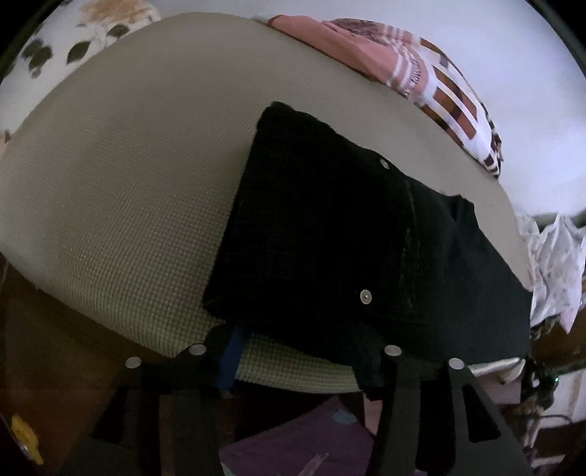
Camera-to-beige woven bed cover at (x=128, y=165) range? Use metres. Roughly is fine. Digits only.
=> 0.13
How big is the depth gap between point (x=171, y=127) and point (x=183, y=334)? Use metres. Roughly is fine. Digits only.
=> 0.04
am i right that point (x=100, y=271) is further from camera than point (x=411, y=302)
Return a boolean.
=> False
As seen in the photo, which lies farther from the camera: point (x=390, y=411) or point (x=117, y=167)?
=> point (x=117, y=167)
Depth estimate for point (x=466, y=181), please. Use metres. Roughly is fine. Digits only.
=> 0.35
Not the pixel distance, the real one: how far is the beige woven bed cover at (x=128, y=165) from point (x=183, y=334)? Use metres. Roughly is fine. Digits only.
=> 0.13
